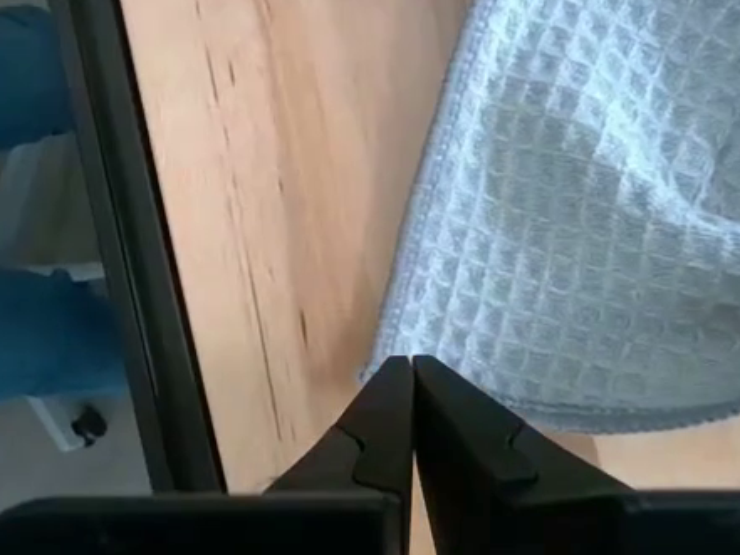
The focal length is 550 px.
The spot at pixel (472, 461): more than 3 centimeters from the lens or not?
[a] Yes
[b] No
[a]
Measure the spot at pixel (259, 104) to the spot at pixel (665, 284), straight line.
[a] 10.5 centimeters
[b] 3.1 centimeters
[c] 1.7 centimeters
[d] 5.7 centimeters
[a]
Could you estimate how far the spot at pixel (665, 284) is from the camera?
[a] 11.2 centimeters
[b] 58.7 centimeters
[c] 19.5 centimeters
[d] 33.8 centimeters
[a]
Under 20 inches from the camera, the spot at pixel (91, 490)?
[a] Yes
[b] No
[b]
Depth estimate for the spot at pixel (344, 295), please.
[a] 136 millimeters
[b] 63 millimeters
[a]
